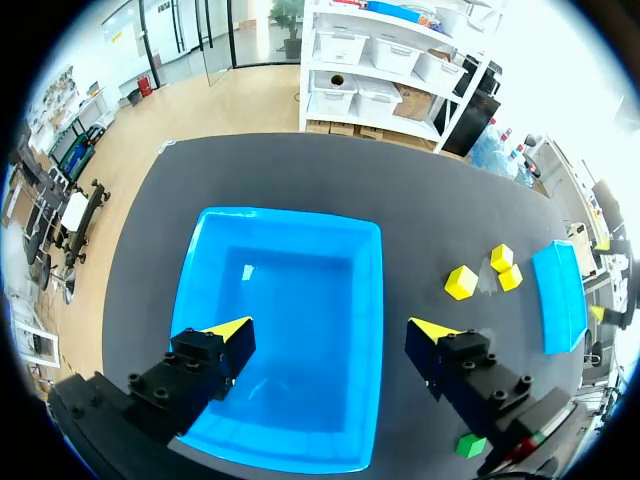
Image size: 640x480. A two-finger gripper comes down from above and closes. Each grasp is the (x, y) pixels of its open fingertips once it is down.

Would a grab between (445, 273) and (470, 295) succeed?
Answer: Yes

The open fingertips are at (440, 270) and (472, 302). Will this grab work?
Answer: Yes

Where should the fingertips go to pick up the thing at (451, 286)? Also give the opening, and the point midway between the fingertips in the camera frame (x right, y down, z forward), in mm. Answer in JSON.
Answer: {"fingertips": [[440, 271], [473, 299]], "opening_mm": 69, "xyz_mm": [174, 56, 243]}

